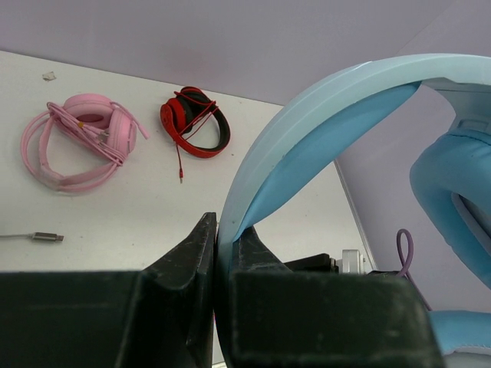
Could you estimate the x, y, z coordinates of the padded ear cup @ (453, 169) relative to the camera? I'd like them in metres, and the axes are x right, y down, z forward. (0.097, -0.008, 0.136)
What is the 3D position of the pink headset relative to the camera, given as x, y, z in metres with axes x right, y down, z forward? (-0.302, -0.138, 0.602)
